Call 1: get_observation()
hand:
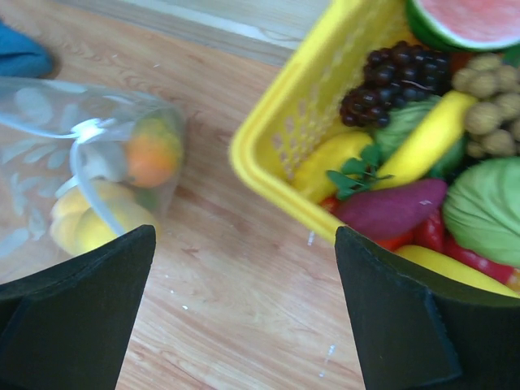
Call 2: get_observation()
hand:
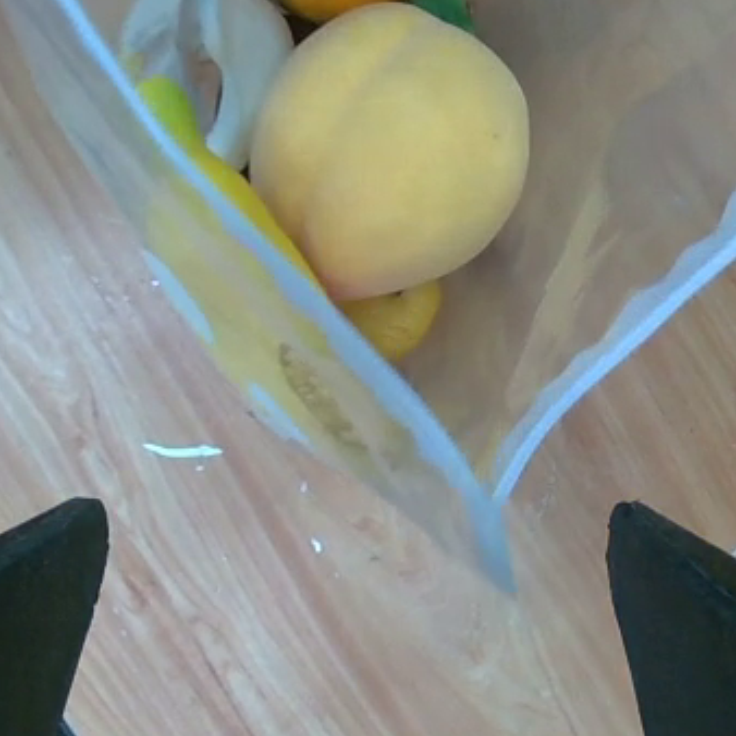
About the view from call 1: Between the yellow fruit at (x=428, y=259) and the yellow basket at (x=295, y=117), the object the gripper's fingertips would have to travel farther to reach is the yellow fruit.
